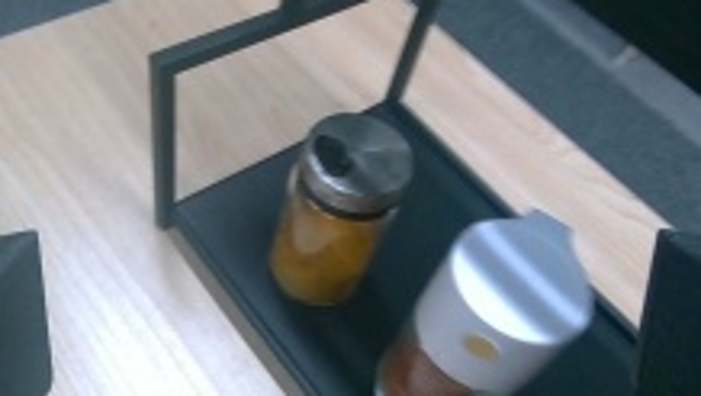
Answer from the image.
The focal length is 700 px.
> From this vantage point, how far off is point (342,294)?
It's 18.8 inches away.
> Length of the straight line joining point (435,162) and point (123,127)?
I get 10.0 inches.
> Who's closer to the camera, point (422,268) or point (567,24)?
Looks like point (422,268).
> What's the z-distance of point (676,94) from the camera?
It's roughly 74.0 inches from the lens.
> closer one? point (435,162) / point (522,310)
It looks like point (522,310) is nearer.
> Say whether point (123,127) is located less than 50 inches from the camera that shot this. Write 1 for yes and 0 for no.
1
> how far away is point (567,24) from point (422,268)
About 65.1 inches.
